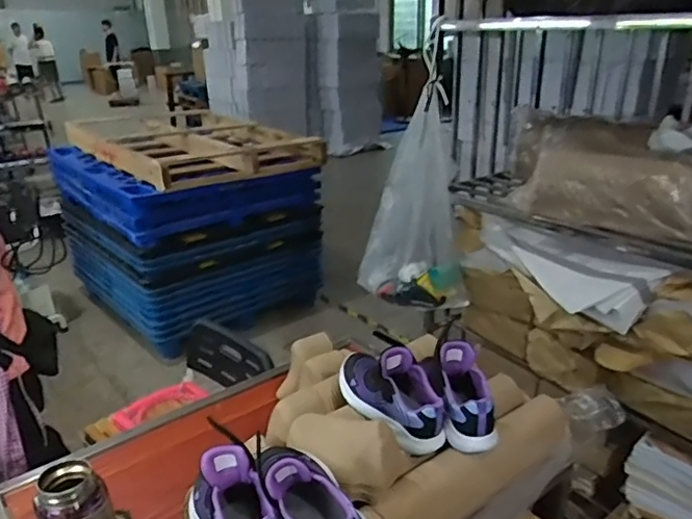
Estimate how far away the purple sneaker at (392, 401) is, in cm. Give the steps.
Edge pixels: (362, 352), (429, 454)
Real size parallel to the image plane ≈ 18.5 cm
Size in the image = √((429 − 362)² + (454 − 352)²) = 122 px
Focal length ≈ 580 px
Depth = focal length × real size / size in the image = 580 × 18.5 / 122 = 88.0 cm
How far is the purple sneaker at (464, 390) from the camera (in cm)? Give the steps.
Edge pixels: (444, 340), (481, 452)
Real size parallel to the image plane ≈ 17.2 cm
Size in the image = √((481 − 444)² + (452 − 340)²) = 118 px
Depth = focal length × real size / size in the image = 580 × 17.2 / 118 = 84.5 cm
